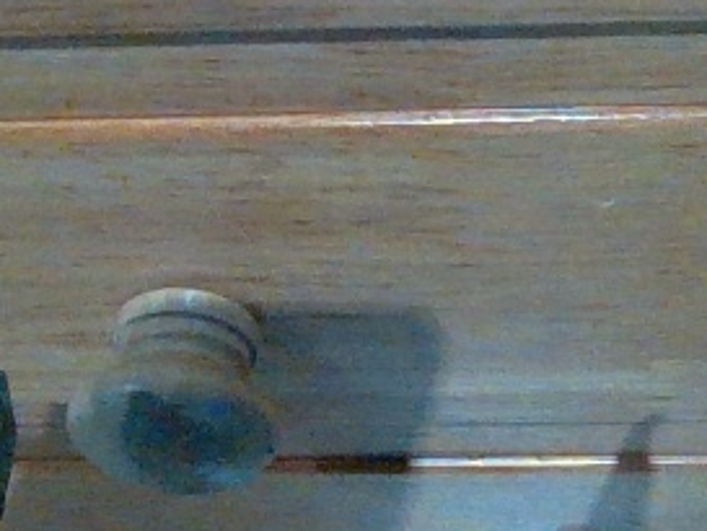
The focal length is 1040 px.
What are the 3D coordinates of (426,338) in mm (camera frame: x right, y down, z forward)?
(9, 9, 127)

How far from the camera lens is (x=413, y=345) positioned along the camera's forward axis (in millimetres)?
129

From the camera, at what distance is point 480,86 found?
0.099 meters

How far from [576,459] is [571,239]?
0.048 metres

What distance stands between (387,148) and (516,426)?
55 mm

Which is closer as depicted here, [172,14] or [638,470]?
[172,14]

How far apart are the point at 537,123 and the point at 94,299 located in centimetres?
5.4

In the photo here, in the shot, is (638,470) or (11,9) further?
(638,470)

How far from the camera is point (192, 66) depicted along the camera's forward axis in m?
0.096

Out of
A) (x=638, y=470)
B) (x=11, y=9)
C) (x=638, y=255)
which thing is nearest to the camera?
(x=11, y=9)

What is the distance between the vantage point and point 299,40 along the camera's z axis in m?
0.094

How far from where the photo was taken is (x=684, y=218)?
0.371 ft

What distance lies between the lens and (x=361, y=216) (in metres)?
0.111

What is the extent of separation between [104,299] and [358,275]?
3.0 centimetres

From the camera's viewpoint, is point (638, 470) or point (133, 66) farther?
point (638, 470)

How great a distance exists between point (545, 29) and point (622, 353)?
2.03 inches

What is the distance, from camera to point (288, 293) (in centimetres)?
12.0

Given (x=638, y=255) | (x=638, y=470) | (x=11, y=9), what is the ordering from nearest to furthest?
(x=11, y=9), (x=638, y=255), (x=638, y=470)

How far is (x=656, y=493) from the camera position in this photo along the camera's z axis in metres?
0.158

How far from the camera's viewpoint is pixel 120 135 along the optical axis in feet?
0.336

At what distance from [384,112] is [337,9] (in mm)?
13

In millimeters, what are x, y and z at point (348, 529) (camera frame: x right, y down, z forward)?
(-1, 41, 166)

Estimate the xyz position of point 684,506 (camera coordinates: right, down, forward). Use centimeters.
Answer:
(5.0, 3.7, 16.1)
